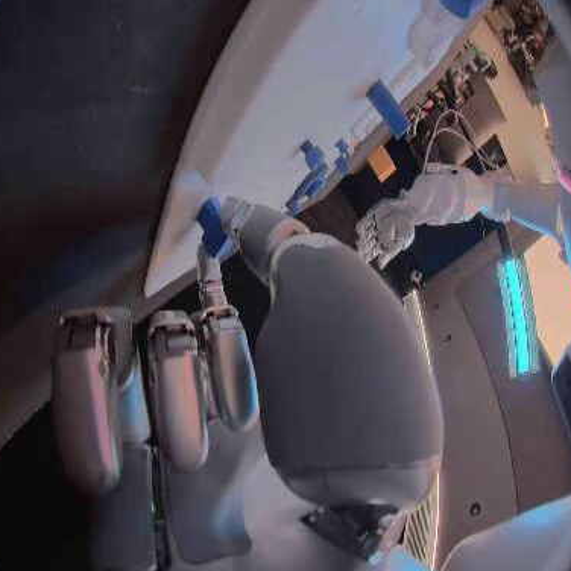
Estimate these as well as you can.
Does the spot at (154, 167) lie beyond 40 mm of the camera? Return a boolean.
true
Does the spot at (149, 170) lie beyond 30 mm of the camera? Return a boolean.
true
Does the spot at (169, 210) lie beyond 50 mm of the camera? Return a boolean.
true
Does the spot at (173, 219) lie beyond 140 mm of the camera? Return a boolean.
false
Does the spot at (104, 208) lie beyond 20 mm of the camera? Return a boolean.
true
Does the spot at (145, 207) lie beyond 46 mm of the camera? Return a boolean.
true
